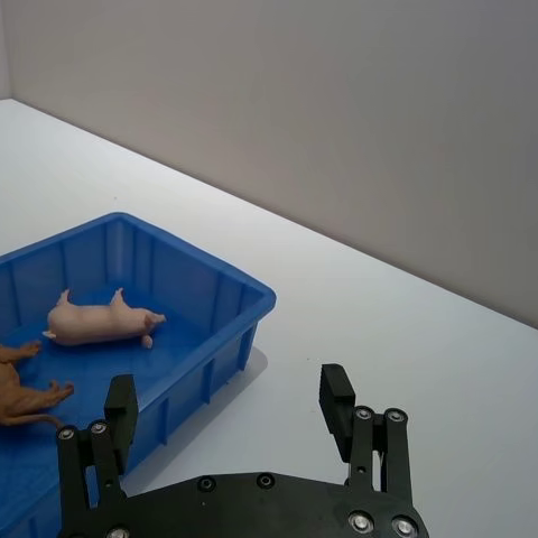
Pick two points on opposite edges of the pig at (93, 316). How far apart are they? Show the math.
Real size ≈ 9.5 cm
Edge pixels: (49, 315), (165, 319)
Size in the image = sqrt((165 - 49)^2 + (319 - 315)^2) = 116 px
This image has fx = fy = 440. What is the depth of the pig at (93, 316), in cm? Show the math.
Distance = focal length * real size / size in the image = 440 * 9.5 / 116 = 36.0 cm
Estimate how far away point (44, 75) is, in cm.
81.3
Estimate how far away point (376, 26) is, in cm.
46.5
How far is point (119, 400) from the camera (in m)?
0.16
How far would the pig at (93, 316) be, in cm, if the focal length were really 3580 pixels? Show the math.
Distance = focal length * real size / size in the image = 3580 * 9.5 / 116 = 293.2 cm
